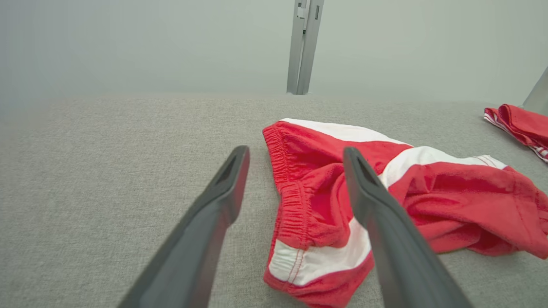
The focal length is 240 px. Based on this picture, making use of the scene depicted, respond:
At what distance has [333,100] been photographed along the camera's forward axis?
0.450 meters

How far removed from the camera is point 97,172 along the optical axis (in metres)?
0.259

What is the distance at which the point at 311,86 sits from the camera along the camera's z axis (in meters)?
0.773

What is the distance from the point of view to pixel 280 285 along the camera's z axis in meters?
0.152

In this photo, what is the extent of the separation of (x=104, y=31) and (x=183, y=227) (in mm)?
771

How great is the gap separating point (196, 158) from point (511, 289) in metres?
0.333

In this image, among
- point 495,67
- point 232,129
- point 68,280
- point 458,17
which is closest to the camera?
point 68,280

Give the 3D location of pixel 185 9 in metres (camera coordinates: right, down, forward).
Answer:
(-0.231, -0.376, 0.603)

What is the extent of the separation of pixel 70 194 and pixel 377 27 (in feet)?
2.602

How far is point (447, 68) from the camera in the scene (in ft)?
2.556

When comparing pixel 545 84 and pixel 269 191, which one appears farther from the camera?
pixel 545 84

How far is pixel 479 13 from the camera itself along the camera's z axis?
0.668 metres

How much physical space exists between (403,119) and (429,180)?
0.211 meters

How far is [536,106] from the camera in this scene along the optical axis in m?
0.934

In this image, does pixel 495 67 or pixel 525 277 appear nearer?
pixel 525 277

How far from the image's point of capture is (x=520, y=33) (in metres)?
0.719

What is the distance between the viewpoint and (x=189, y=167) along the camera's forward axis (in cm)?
27.0

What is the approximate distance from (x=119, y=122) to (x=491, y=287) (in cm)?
45.6

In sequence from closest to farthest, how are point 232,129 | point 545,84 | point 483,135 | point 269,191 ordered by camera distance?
point 269,191, point 232,129, point 483,135, point 545,84

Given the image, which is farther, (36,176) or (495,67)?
(495,67)

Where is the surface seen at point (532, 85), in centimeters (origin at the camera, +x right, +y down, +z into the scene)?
(106.5, -27.9, 85.4)

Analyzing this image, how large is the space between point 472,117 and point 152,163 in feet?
1.858

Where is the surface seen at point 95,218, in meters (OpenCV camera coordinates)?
(-0.158, 0.057, 0.218)
